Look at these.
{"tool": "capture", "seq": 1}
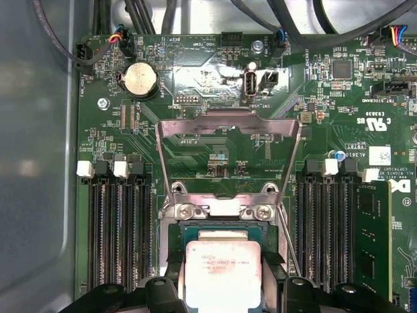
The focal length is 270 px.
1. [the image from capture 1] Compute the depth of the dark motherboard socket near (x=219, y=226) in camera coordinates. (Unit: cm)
15.7 cm or so.
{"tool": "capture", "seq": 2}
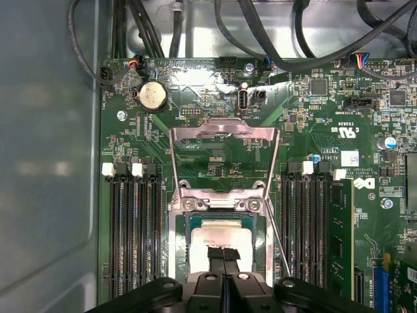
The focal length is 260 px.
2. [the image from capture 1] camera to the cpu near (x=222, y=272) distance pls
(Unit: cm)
About 15.0 cm.
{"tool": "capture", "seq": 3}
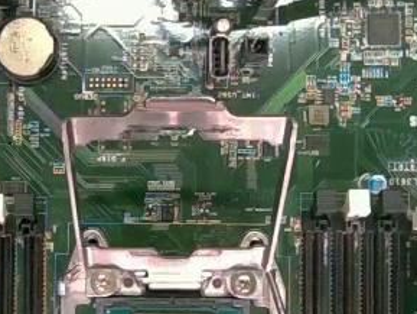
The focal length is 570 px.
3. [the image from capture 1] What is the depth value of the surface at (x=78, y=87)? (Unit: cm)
About 16.6 cm from the camera.
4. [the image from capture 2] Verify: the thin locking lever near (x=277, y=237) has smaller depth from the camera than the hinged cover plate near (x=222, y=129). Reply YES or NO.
NO.
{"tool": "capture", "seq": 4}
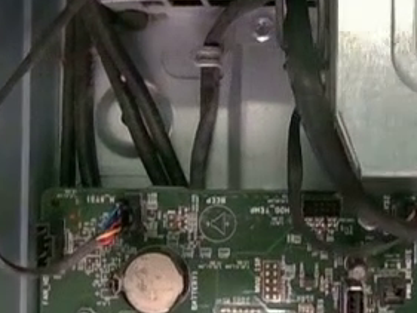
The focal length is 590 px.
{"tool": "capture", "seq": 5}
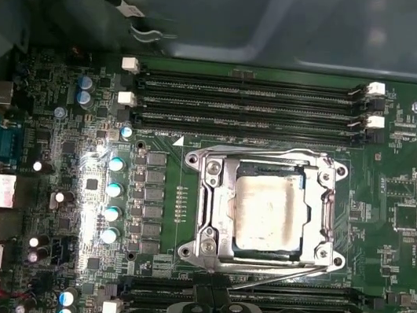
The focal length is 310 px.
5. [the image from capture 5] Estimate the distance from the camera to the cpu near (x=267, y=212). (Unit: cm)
That's 18.5 cm.
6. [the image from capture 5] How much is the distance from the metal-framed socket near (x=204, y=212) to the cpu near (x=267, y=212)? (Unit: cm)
Close to 3.7 cm.
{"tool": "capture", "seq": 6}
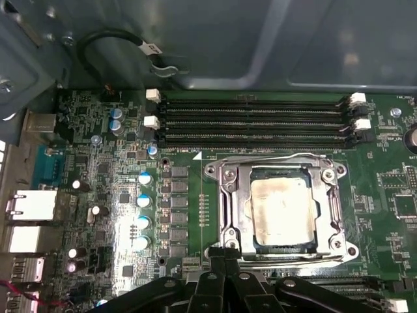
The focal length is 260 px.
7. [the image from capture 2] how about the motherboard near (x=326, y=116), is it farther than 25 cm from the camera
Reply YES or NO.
NO.
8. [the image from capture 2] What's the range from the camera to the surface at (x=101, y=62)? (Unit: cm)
19.5 cm or so.
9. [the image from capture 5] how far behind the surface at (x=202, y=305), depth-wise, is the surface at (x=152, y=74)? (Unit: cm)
by 8.6 cm
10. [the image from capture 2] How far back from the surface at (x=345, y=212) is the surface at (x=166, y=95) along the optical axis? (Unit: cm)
It's 2.8 cm deeper.
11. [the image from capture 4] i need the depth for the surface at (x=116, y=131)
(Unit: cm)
It's 22.0 cm away.
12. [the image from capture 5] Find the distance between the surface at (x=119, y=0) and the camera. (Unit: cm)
I'd estimate 14.8 cm.
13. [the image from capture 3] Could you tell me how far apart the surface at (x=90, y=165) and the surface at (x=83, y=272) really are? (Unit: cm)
Close to 3.7 cm.
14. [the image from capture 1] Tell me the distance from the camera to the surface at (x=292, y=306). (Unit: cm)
About 9.0 cm.
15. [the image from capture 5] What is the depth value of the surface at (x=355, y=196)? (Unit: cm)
It's about 20.2 cm away.
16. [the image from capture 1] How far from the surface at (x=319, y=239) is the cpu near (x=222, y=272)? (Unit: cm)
I get 6.1 cm.
